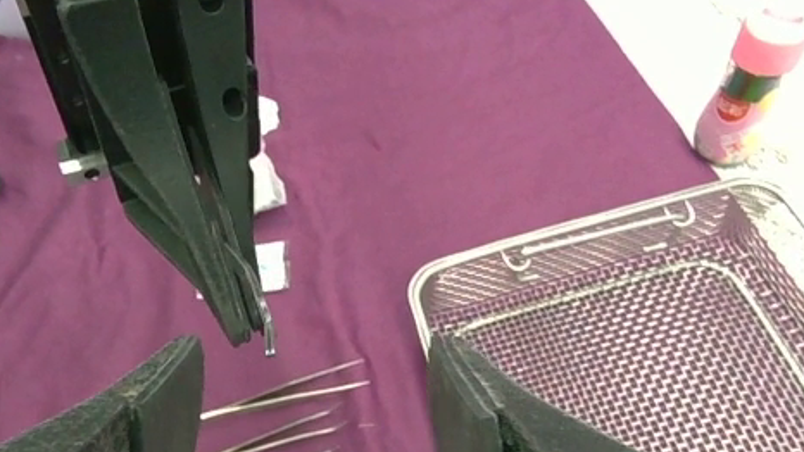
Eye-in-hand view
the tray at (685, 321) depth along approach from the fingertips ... 17.5 centimetres
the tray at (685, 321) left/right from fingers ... 23.8 centimetres right
